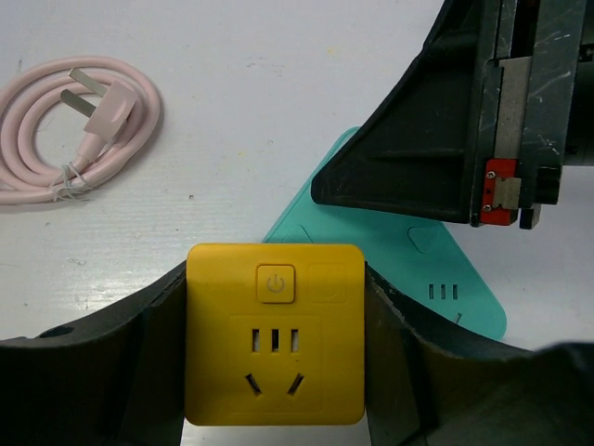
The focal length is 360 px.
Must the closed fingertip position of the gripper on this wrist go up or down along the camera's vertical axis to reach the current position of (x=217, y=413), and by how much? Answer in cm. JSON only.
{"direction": "down", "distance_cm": 4.0}

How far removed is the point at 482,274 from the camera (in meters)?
0.223

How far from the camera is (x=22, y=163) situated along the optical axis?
22.3cm

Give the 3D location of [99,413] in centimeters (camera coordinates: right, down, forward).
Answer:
(-3.7, 3.6, 6.8)

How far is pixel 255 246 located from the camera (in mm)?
121

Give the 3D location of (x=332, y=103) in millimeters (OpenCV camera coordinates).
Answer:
(26, -86, 257)

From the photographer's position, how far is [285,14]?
281 mm

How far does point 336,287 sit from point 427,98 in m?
0.081

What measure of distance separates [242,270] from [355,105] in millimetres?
182

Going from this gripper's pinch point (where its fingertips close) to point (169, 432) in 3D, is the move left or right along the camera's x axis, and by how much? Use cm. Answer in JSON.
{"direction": "left", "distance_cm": 3.0}

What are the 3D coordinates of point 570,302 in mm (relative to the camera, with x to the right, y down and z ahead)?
(168, 47, 220)

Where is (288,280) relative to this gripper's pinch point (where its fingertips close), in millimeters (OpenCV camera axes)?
(3, 0, -32)

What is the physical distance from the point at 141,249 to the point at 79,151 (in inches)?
2.66

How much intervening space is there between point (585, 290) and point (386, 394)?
20.2cm

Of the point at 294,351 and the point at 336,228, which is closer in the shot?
the point at 294,351

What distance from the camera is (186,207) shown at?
8.94 inches

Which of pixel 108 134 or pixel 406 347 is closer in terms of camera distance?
pixel 406 347

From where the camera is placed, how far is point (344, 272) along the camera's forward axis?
0.393 ft

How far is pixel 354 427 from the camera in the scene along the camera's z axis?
0.631 ft

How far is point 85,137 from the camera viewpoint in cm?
21.3

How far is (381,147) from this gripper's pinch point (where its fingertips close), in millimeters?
65

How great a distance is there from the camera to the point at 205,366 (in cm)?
11.3

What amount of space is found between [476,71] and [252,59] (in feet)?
0.625

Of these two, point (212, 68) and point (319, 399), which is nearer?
point (319, 399)

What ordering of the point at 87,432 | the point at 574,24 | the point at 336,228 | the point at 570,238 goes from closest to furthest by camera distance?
1. the point at 87,432
2. the point at 574,24
3. the point at 336,228
4. the point at 570,238

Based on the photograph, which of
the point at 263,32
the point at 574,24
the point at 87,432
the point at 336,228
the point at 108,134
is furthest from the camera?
the point at 263,32

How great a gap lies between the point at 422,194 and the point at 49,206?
218 millimetres
